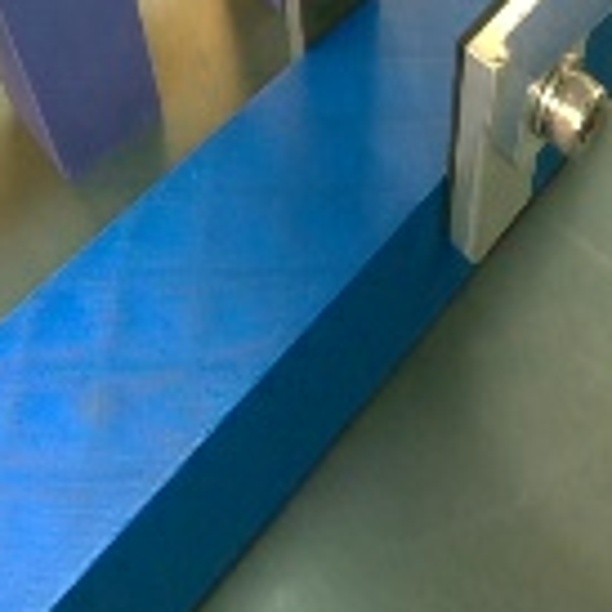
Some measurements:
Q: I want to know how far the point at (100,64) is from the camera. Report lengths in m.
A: 0.176 m
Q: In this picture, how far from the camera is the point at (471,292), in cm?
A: 16.2 cm
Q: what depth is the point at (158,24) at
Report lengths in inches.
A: 8.3 in
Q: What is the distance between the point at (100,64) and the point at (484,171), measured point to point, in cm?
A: 10.5 cm
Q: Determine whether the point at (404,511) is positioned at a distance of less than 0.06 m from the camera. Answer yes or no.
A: no
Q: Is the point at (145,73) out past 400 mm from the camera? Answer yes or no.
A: no
